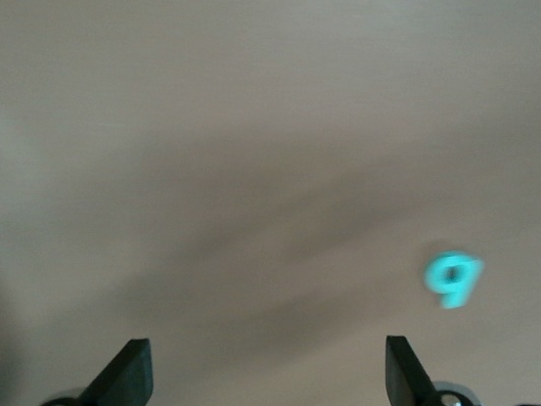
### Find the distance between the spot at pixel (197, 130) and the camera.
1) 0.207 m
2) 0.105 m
1

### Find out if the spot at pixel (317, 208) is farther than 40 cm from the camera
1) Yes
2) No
2

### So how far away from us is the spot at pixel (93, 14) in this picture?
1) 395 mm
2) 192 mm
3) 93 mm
2

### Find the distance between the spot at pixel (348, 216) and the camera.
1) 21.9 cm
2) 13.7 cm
1

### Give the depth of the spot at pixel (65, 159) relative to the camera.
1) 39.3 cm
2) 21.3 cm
2

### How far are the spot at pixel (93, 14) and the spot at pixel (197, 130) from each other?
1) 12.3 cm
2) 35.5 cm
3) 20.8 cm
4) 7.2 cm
4

